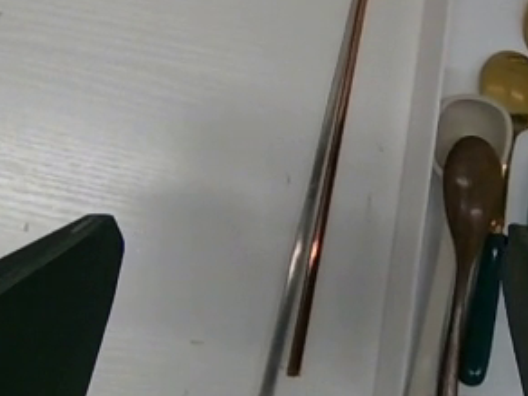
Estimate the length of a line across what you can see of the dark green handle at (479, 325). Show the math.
Real span: about 8.2 cm
Endpoints: (470, 386), (495, 234)
Span in the image = sqrt((495 - 470)^2 + (386 - 234)^2) = 154 px
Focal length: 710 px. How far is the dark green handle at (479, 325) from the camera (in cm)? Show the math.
Depth = focal length * real span / span in the image = 710 * 8.2 / 154 = 37.8 cm
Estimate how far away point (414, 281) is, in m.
0.341
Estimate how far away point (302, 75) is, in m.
0.378
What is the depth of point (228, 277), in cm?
36.6
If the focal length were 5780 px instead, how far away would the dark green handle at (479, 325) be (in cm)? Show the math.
Depth = focal length * real span / span in the image = 5780 * 8.2 / 154 = 307.8 cm
